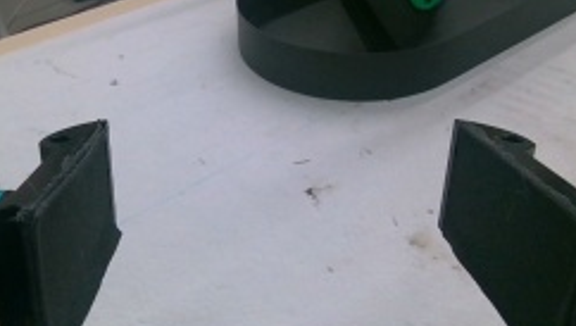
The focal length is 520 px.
How much distance separates the camera from the tray seen at (443, 53)? [cm]
Answer:
approx. 29.4 cm
distance camera point (86, 34)
[cm]
Answer:
approx. 37.0 cm
Who's closer to the camera, point (120, 277) or point (386, 13)?
Answer:
point (120, 277)
